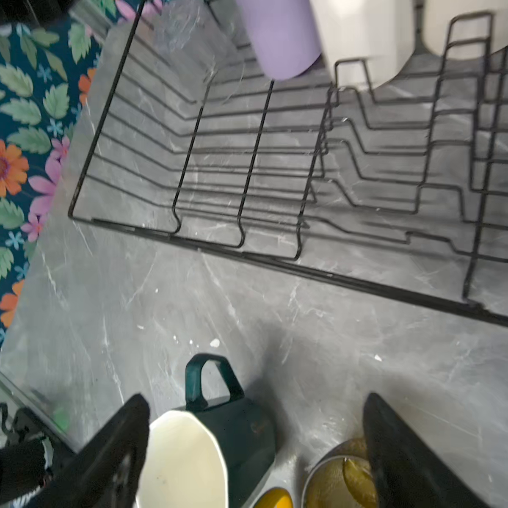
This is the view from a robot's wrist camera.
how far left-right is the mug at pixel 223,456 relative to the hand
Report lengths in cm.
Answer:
Measured left/right from the fingertips, the mug at pixel 223,456 sits 1.7 cm to the left.
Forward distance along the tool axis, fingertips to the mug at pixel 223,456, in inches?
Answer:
The approach-axis offset between the TCP and the mug at pixel 223,456 is 2.0 in.
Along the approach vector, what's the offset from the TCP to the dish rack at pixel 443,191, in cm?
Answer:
The remaining forward travel before the fingers are even with the dish rack at pixel 443,191 is 18.9 cm.
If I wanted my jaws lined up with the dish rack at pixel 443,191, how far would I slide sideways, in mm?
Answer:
The sideways correction needed to align the end effector with the dish rack at pixel 443,191 is 175 mm to the right.
